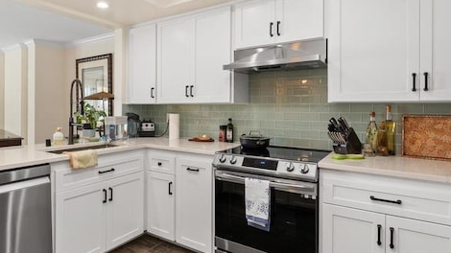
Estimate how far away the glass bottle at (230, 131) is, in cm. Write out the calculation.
Endpoints: (230, 117), (229, 142)
True span ≈ 26.0 cm
Span in the image = sqrt((230 - 229)^2 + (142 - 117)^2) = 25 px
Focal length ≈ 290 px
Distance from the camera = focal length * true span / span in the image = 290 * 26.0 / 25 = 301.6 cm
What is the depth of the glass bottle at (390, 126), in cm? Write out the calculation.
Endpoints: (388, 105), (392, 154)
True span ≈ 38.4 cm
Span in the image = sqrt((392 - 388)^2 + (154 - 105)^2) = 49 px
Distance from the camera = focal length * true span / span in the image = 290 * 38.4 / 49 = 227.3 cm
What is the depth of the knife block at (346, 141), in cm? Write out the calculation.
Endpoints: (332, 144), (362, 144)
True span ≈ 22.5 cm
Span in the image = 362 - 332 = 30 px
Distance from the camera = focal length * true span / span in the image = 290 * 22.5 / 30 = 217.5 cm
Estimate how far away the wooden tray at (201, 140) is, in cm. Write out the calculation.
Endpoints: (188, 139), (214, 140)
True span ≈ 27.9 cm
Span in the image = sqrt((214 - 188)^2 + (140 - 139)^2) = 26 px
Distance from the camera = focal length * true span / span in the image = 290 * 27.9 / 26 = 311.2 cm
